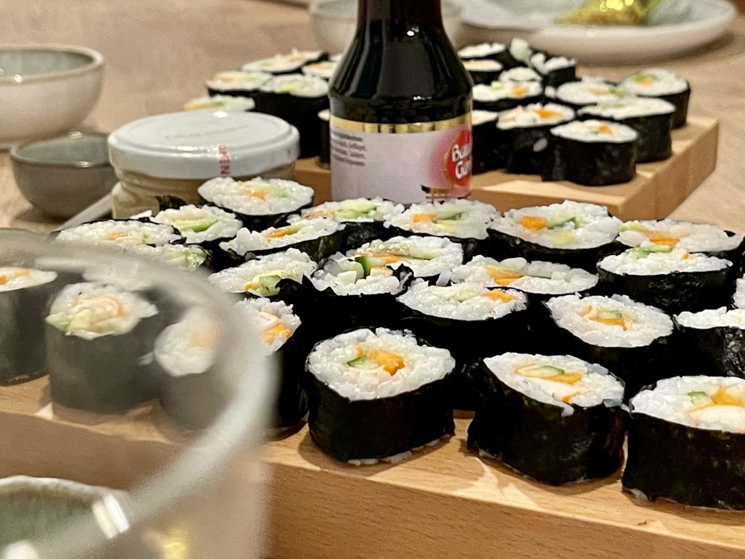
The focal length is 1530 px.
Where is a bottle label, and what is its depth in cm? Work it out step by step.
Position in the image: (401, 159)
Endpoints: (331, 159), (471, 158)
Size in the image = √((471 - 331)² + (159 - 158)²) = 140 px
Actual size ≈ 4.7 cm
Depth = focal length × actual size / size in the image = 1530 × 4.7 / 140 = 51.4 cm
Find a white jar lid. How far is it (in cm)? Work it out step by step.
Position in the image: (204, 144)
Endpoints: (109, 147), (298, 141)
Size in the image = √((298 - 109)² + (147 - 141)²) = 189 px
Actual size ≈ 6.7 cm
Depth = focal length × actual size / size in the image = 1530 × 6.7 / 189 = 54.2 cm
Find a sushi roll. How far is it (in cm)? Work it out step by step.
Position in the image: (549, 417)
Endpoints: (480, 393), (622, 440)
Size in the image = √((622 - 480)² + (440 - 393)²) = 150 px
Actual size ≈ 3.9 cm
Depth = focal length × actual size / size in the image = 1530 × 3.9 / 150 = 39.8 cm
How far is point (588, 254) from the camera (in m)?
0.483
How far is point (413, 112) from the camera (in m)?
0.500
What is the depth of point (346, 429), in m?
0.398
